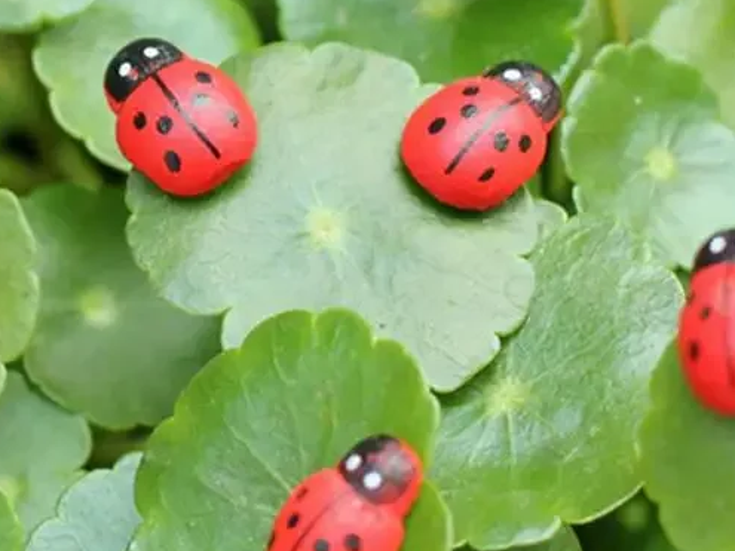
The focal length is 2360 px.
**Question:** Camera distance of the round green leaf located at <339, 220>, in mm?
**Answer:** roughly 164 millimeters

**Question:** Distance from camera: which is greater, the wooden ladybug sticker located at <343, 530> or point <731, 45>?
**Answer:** point <731, 45>

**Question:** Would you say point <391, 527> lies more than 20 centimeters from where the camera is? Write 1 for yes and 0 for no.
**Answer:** 0

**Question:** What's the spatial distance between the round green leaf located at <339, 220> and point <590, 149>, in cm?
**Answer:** roughly 2.3 centimeters

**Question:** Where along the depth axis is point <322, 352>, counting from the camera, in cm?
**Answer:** roughly 15.3 centimeters

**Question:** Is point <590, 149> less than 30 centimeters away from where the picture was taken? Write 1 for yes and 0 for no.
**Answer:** 1

